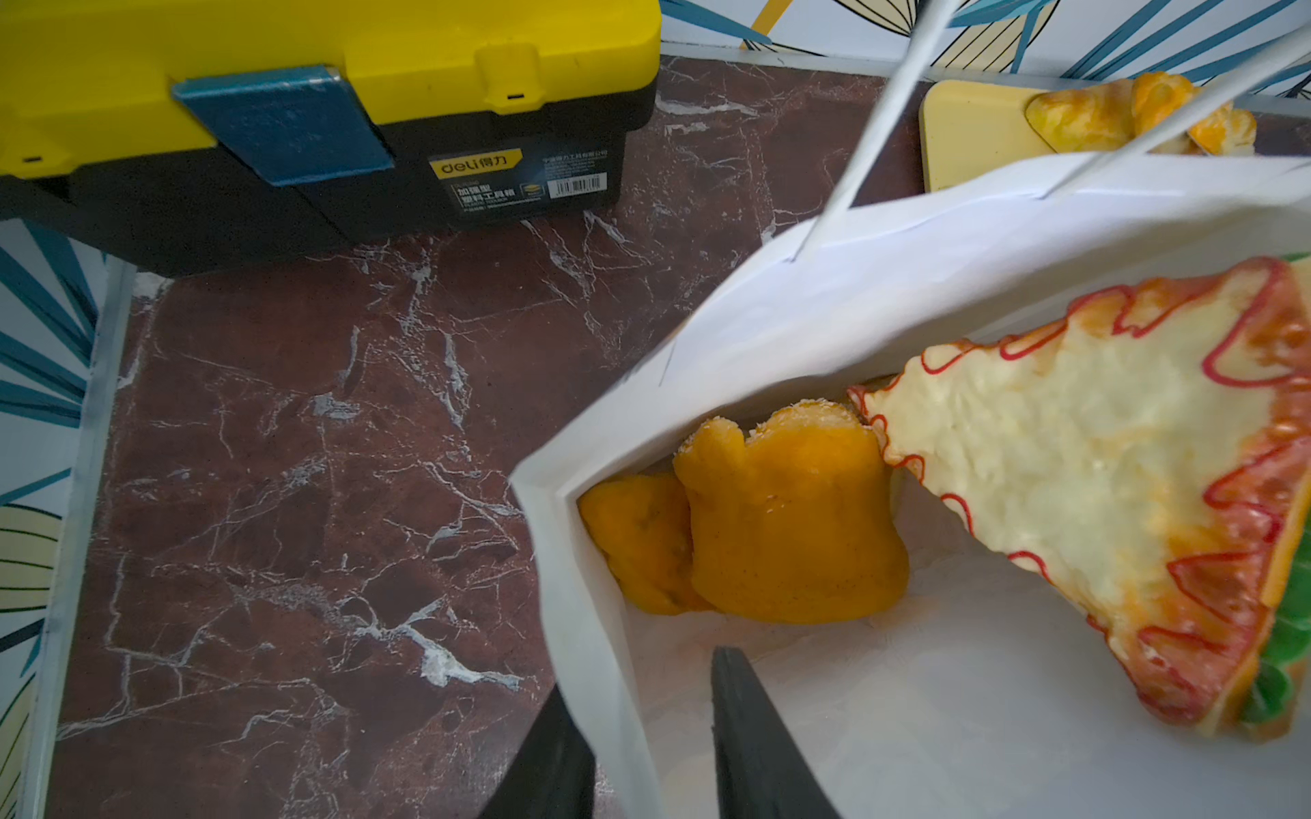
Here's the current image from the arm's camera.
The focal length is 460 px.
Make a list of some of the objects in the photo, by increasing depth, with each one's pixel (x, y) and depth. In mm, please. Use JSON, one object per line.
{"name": "yellow black toolbox", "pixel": [167, 137], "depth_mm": 202}
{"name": "yellow tray", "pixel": [969, 130], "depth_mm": 409}

